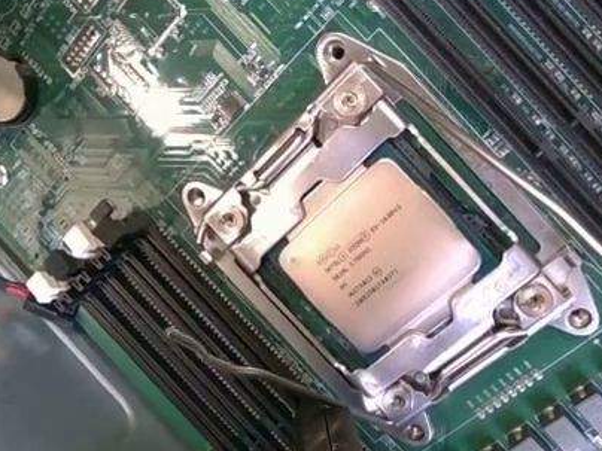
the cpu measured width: 4 cm.
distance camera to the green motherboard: 17 cm.
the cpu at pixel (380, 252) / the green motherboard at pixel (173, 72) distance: 8 cm.
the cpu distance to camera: 16 cm.
